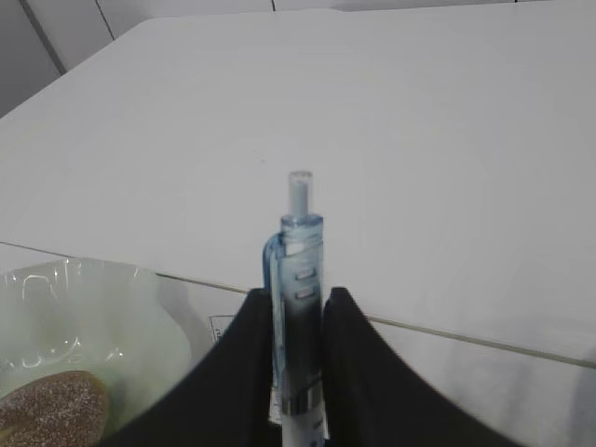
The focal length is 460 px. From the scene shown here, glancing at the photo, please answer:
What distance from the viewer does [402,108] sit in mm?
517

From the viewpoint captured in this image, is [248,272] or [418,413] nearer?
[418,413]

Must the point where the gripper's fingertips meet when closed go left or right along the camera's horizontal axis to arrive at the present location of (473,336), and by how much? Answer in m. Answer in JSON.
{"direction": "right", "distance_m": 0.114}

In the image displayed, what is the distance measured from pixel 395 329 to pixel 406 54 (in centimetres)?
42.4

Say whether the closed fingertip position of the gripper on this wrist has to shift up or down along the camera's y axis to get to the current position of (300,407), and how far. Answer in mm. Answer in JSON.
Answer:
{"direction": "down", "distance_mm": 27}

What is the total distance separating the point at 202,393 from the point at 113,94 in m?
0.706

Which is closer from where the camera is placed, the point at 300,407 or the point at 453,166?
the point at 300,407

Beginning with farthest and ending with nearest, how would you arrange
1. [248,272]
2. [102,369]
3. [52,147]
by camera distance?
[52,147], [248,272], [102,369]

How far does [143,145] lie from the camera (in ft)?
1.843

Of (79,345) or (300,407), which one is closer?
(300,407)

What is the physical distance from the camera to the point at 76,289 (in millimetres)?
337

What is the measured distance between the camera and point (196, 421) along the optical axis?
2.55 inches

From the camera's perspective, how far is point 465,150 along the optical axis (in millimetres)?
441

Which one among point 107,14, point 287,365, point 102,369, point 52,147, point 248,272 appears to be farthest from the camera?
point 107,14

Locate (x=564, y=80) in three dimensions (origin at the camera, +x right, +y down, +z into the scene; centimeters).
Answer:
(28.7, -13.6, 49.9)

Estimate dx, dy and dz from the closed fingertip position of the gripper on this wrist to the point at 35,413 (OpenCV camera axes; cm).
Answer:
(-13.8, 8.4, 12.1)

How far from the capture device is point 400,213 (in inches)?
15.49

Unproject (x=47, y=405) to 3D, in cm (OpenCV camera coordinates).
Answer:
(-13.6, 10.7, 24.7)

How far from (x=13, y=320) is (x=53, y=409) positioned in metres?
0.116

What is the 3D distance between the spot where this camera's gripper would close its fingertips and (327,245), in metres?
0.262

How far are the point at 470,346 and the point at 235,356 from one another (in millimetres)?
247

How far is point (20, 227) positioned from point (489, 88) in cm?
52.6

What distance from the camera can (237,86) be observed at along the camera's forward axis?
0.638 m

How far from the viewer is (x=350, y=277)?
1.150 feet

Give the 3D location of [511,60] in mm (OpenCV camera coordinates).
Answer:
(253, -173, 550)

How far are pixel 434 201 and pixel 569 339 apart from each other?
150mm

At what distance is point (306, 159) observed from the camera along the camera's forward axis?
1.567 ft
